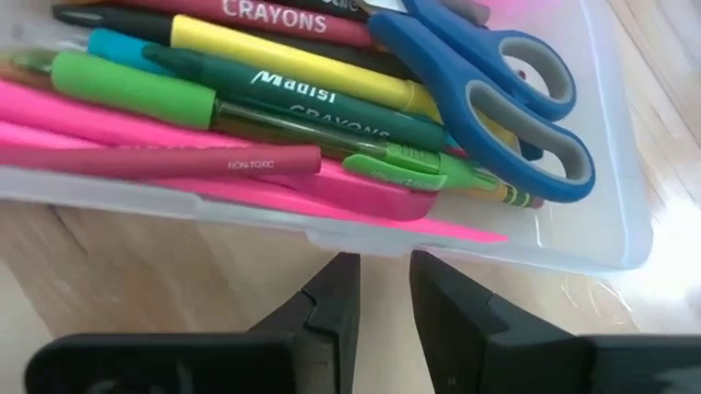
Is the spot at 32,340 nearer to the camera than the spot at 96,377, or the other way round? the spot at 96,377
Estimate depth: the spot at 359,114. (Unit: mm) 107 millimetres
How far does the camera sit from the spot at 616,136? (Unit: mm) 205 millimetres
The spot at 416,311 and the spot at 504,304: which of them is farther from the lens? the spot at 416,311
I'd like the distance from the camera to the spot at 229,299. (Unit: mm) 102 millimetres
